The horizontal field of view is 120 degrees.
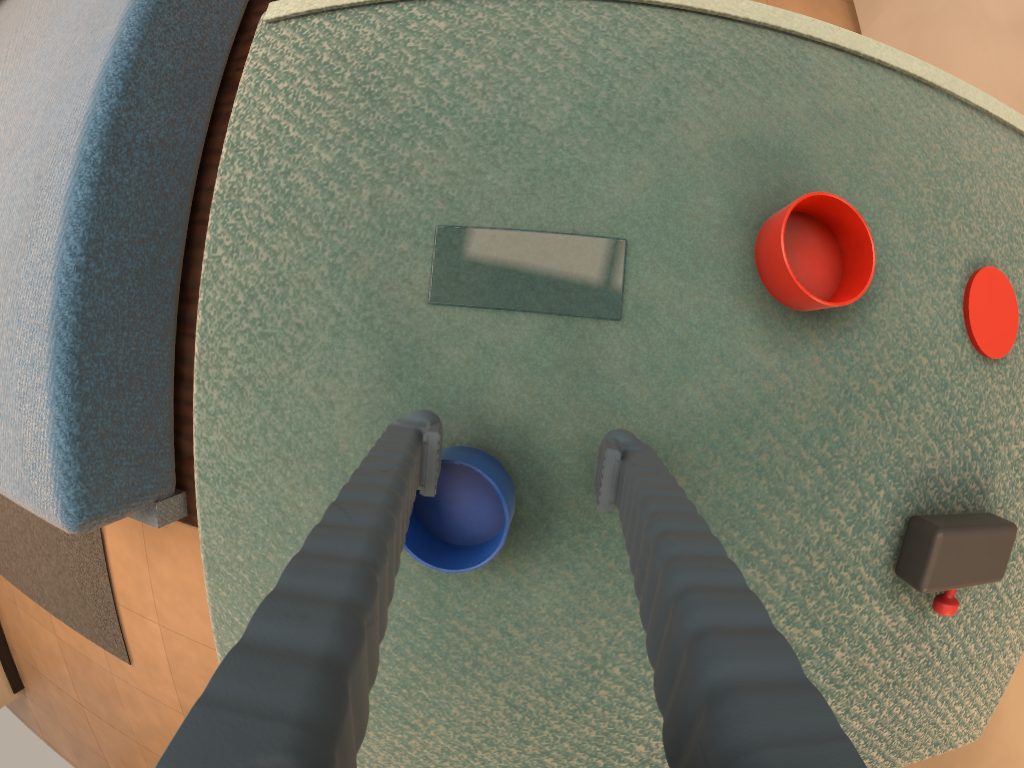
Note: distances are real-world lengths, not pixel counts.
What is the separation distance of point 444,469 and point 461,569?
77 millimetres

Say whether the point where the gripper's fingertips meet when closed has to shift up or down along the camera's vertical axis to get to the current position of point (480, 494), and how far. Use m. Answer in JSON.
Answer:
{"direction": "down", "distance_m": 0.035}

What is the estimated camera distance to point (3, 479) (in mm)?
710

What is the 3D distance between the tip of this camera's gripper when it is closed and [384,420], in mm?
120

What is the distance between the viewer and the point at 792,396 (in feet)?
1.081

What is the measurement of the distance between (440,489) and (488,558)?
0.071m

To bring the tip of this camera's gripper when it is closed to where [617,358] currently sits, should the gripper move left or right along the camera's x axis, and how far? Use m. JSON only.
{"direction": "right", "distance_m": 0.070}

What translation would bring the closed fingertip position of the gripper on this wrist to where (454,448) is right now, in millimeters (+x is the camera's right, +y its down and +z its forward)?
(-46, -1, 48)

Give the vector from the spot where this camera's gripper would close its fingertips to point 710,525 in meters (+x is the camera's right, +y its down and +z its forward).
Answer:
(0.147, 0.061, 0.043)

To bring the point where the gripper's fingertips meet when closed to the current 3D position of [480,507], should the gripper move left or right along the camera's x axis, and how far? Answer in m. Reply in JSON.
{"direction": "left", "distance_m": 0.028}

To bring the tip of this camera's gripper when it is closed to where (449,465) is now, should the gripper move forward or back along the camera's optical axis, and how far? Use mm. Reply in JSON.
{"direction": "forward", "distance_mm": 56}

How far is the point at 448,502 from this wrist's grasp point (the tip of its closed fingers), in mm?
89

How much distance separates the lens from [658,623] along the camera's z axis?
4.61 inches

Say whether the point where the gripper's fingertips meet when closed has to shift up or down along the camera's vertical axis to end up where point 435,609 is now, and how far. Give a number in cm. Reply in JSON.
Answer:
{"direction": "down", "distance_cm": 13.8}

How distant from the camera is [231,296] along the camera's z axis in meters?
0.369

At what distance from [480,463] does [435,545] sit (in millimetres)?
80

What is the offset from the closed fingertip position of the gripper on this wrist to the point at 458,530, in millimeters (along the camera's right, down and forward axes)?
(-45, 64, 59)

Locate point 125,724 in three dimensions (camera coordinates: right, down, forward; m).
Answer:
(-1.817, 1.601, 1.384)

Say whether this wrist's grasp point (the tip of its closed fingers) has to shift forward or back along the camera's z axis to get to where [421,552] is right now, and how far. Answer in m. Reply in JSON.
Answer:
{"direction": "forward", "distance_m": 0.025}

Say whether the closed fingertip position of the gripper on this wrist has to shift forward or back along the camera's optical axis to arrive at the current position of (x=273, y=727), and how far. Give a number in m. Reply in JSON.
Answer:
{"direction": "back", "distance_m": 0.250}
